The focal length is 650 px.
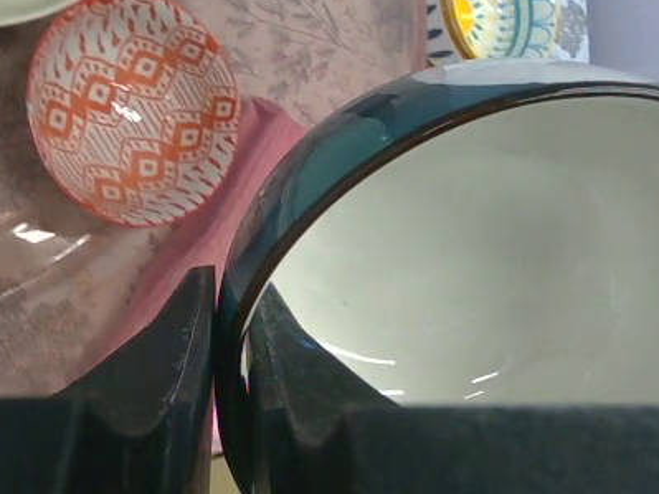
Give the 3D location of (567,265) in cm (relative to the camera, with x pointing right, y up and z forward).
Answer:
(5.8, -0.4, 16.9)

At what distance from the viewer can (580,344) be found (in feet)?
0.568

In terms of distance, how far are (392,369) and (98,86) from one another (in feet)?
0.814

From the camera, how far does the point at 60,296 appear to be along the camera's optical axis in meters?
0.341

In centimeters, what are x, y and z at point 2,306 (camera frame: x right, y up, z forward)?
(-17.1, -3.2, 32.1)

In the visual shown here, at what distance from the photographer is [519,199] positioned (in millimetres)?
162

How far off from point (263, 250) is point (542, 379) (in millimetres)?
97

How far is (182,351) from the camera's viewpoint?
0.311 ft

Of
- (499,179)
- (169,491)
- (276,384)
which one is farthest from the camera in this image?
(499,179)

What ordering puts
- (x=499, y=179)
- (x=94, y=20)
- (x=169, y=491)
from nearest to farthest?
1. (x=169, y=491)
2. (x=499, y=179)
3. (x=94, y=20)

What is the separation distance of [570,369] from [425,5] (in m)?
0.376

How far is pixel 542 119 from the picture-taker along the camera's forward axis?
143mm

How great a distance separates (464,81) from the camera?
0.400 ft

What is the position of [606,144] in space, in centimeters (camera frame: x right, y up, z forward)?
(5.8, 2.2, 14.4)

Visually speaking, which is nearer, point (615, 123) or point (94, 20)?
point (615, 123)

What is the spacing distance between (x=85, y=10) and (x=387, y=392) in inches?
9.07

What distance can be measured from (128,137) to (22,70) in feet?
0.220

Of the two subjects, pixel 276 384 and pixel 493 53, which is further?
pixel 493 53

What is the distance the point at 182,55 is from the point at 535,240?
0.243 m

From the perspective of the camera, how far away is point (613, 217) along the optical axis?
160 millimetres

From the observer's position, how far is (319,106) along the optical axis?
1.511ft

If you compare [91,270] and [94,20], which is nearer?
[94,20]

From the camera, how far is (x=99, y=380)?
83 mm
